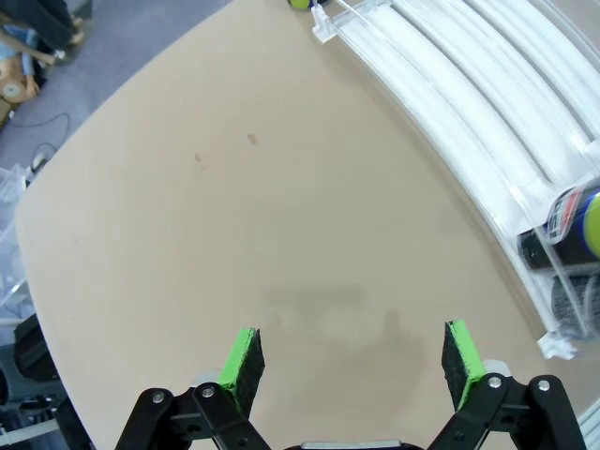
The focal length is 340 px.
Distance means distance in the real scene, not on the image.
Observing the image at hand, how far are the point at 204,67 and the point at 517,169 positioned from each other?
328 mm

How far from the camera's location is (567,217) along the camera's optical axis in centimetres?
15.8

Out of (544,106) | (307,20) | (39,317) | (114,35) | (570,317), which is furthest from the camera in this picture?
(114,35)

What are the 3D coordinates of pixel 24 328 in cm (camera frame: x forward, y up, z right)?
(113.4, -45.1, -125.0)

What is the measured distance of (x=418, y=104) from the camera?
0.889 ft

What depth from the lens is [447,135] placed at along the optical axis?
0.262 meters

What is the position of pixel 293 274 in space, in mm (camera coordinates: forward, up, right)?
(284, -38, -5)

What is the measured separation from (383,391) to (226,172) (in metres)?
0.239

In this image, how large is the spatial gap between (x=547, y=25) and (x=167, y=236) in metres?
0.469

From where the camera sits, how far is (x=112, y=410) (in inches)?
12.03

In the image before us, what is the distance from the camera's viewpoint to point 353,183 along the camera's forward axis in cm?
28.3

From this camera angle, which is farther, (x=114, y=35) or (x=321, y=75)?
(x=114, y=35)

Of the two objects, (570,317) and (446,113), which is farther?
(446,113)

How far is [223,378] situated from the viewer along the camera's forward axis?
0.360ft

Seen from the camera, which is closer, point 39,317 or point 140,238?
point 140,238

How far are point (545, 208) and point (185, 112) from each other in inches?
14.09

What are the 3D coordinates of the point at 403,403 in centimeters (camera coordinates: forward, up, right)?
(25.0, -14.5, 8.7)

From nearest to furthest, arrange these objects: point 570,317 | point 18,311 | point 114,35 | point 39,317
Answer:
point 570,317 < point 39,317 < point 18,311 < point 114,35

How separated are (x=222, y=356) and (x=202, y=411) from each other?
0.690 ft

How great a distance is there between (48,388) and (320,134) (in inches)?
68.07

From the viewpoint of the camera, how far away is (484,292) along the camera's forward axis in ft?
0.813

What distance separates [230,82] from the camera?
325 millimetres

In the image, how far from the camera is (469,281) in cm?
25.2
